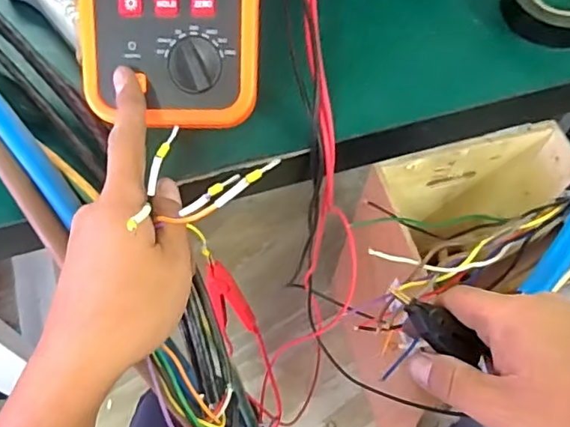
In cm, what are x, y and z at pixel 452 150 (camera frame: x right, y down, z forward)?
(23.7, -8.2, 84.3)

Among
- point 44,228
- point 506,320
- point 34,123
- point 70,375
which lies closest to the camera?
point 70,375

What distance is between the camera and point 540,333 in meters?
0.259

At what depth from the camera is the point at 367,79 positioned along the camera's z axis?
40.2 cm

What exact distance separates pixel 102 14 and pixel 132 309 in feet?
0.547

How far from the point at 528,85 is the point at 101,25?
0.915ft

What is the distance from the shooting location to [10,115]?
331 millimetres

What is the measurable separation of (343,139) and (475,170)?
59.8cm

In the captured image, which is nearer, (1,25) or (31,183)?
(31,183)

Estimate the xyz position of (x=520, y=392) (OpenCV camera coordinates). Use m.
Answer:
(0.108, 0.085, 0.254)

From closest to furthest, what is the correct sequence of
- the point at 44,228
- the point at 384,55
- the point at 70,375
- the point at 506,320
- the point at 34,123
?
the point at 70,375, the point at 506,320, the point at 44,228, the point at 34,123, the point at 384,55

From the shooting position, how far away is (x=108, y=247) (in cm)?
25.9

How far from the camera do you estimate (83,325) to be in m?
0.249

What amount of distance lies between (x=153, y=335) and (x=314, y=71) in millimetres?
197

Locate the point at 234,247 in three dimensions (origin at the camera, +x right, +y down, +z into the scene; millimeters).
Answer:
(-122, 84, 1235)

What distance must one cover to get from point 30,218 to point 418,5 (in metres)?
0.317

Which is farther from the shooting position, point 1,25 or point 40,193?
point 1,25

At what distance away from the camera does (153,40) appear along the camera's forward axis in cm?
31.6

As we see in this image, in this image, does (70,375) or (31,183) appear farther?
(31,183)

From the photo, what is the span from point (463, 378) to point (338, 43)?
25.2 centimetres

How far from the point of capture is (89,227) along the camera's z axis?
0.874 ft

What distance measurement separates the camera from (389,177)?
834 mm

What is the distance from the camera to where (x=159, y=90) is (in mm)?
319
